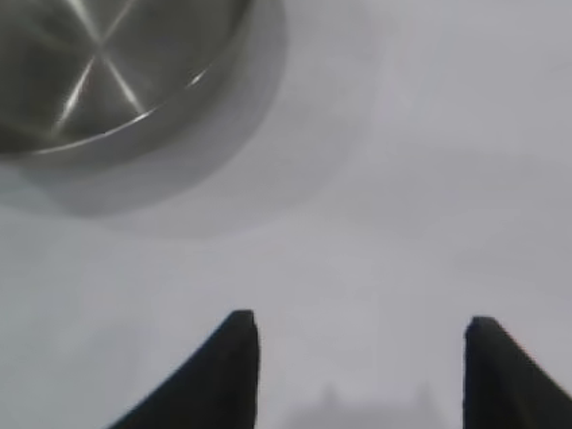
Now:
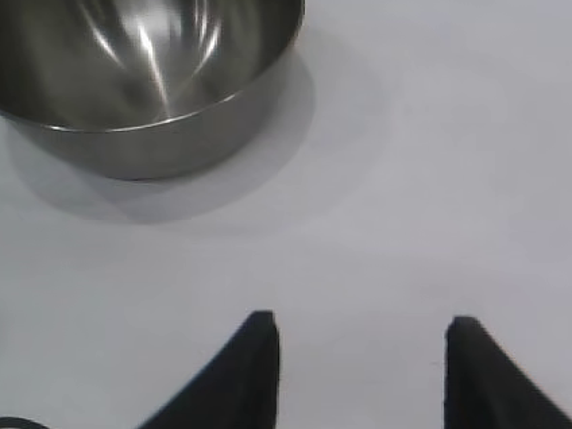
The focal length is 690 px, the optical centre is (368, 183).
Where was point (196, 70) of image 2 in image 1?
out of view
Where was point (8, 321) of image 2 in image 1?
out of view
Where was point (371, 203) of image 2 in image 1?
[354, 193]
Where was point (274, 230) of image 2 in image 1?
[239, 231]
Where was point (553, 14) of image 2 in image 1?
out of view
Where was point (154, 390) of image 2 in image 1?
out of view
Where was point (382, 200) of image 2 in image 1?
[367, 189]
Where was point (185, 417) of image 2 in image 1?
on the gripper
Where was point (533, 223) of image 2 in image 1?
[546, 222]
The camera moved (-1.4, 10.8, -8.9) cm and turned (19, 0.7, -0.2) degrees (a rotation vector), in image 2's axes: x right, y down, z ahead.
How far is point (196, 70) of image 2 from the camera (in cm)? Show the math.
In image 1: out of view, so can't triangulate
Depth ≈ 50.0 cm
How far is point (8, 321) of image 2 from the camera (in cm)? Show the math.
In image 1: out of view, so can't triangulate
Depth ≈ 37.3 cm
